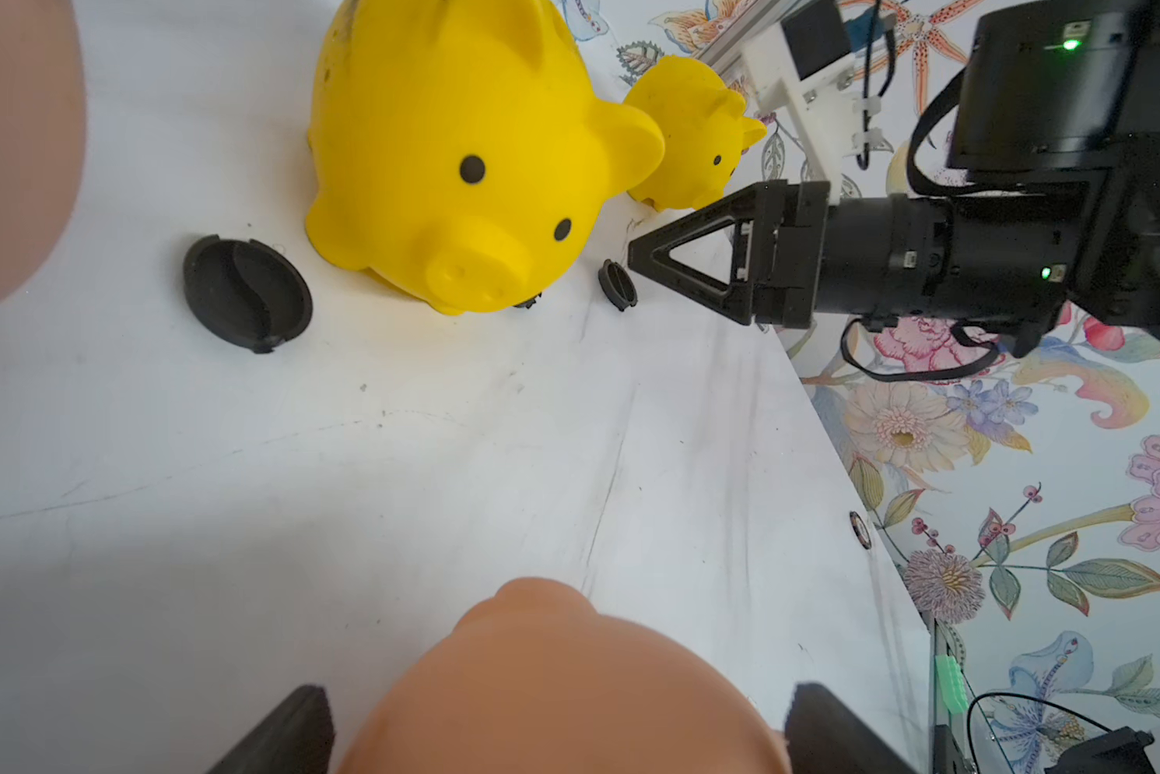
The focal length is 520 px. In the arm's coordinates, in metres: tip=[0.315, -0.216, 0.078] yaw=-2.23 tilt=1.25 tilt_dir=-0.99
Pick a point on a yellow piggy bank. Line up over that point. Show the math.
Yellow piggy bank: pixel (467, 139)
Where the gripper would land: (562, 718)
Error right in the picture: about -0.043 m
Error up in the picture: about 0.130 m
Picture right, in the arm's axes = (cos(yaw), sin(yaw)) = (cos(-2.23), sin(-2.23)) = (-0.612, -0.790)
Picture up, in the arm's axes = (-sin(yaw), cos(yaw)) = (0.790, -0.612)
Move = error right * picture right + error up * picture up = -0.043 * (-0.612, -0.790) + 0.130 * (0.790, -0.612) = (0.129, -0.046) m
Target = tip + move = (0.315, -0.216) + (0.129, -0.046) = (0.444, -0.262) m
Distance to move = sqrt(0.129^2 + (-0.046)^2) = 0.137 m
Lined up already (within 0.02 m)? 0.137 >= 0.02, so no
